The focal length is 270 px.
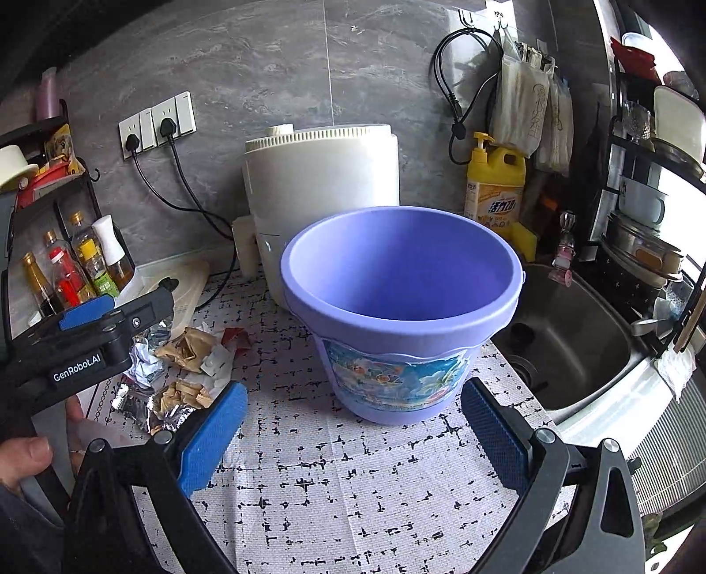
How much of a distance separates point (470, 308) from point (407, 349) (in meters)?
0.152

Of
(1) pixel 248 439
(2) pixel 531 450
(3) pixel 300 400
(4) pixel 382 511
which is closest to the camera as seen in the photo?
(2) pixel 531 450

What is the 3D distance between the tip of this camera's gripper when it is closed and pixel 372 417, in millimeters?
137

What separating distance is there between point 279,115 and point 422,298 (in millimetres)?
404

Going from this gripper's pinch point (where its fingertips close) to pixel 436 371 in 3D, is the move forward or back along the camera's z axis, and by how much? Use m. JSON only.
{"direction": "forward", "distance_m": 0.052}

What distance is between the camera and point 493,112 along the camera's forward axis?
408mm

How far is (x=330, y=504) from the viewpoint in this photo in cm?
19.6

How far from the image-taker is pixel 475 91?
1.291ft

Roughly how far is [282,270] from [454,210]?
0.507 meters

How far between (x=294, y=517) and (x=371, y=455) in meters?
0.097

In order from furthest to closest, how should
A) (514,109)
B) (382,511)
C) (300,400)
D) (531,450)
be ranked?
1. (514,109)
2. (300,400)
3. (382,511)
4. (531,450)

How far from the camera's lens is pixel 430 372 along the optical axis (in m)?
0.180

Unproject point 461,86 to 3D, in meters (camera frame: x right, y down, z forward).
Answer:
(0.222, -0.440, 0.387)

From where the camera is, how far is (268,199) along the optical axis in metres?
0.289

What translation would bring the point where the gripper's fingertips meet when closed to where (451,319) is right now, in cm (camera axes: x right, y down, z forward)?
(5.4, -2.7, 1.5)

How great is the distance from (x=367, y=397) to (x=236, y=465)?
6.24 inches

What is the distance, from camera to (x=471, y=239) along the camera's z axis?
0.248m

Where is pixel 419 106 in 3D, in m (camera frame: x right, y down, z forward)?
(0.131, -0.383, 0.417)

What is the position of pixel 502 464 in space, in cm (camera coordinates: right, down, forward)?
(5.0, 5.4, 6.9)

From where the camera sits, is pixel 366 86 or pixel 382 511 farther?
pixel 366 86

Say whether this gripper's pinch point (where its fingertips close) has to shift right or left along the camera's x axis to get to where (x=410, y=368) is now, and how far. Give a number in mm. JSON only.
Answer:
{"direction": "right", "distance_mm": 38}

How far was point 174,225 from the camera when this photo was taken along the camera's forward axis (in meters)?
0.470

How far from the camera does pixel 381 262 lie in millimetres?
310

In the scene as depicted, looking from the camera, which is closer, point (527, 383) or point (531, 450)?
point (531, 450)

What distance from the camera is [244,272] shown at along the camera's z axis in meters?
0.452

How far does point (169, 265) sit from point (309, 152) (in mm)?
457

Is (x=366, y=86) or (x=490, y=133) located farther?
(x=490, y=133)
